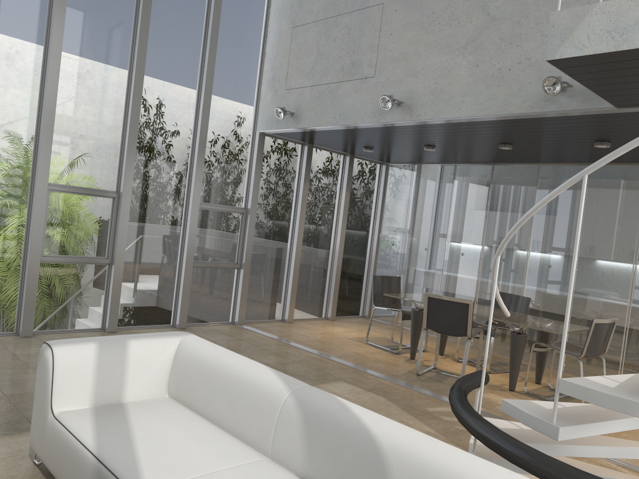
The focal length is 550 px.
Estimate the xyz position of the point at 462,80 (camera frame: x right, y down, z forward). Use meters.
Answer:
(1.37, -1.53, 5.31)

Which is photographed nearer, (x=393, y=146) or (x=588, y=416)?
(x=588, y=416)

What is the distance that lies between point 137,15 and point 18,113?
1766 millimetres

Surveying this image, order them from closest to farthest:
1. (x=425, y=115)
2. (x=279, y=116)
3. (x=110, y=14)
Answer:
(x=425, y=115) < (x=110, y=14) < (x=279, y=116)

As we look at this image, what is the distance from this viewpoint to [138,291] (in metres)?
6.72

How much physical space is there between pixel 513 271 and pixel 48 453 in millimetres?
6404

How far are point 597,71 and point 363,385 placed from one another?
3.44 meters

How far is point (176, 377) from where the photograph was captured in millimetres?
3345

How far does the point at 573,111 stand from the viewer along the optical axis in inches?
178

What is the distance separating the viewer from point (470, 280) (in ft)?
26.8

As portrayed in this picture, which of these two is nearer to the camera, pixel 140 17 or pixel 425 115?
pixel 425 115

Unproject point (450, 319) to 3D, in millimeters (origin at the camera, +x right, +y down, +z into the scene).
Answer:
(1401, 849, 5902)

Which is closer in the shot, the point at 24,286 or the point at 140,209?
the point at 24,286

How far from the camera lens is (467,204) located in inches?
327

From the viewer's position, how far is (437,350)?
21.6 ft

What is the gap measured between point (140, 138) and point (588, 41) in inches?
195

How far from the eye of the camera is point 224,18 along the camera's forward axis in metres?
7.15

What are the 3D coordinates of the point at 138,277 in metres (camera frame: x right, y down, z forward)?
(-2.19, 0.46, 6.70)

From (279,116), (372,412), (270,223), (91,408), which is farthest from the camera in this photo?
(270,223)

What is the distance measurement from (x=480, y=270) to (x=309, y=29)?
4123mm

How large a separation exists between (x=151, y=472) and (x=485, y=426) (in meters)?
1.50

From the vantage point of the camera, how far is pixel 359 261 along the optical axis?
30.9 feet

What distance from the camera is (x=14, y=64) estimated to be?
18.2 ft
